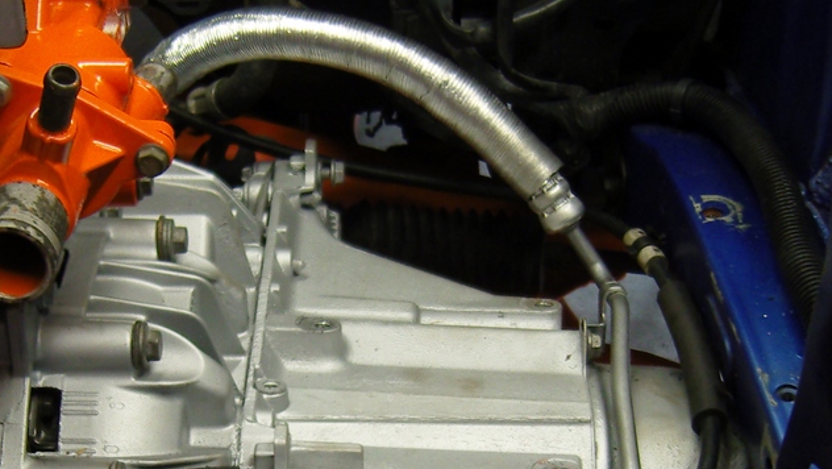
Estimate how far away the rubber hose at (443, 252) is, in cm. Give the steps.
Opposite edges: (343, 238), (540, 254)
Physical size ~ 13.4 cm
Size in the image = sqrt((540 - 343)**2 + (254 - 238)**2) = 198 px
Focal length ~ 1650 px
Distance from the camera = focal length * physical size / size in the image = 1650 * 13.4 / 198 = 111.7 cm
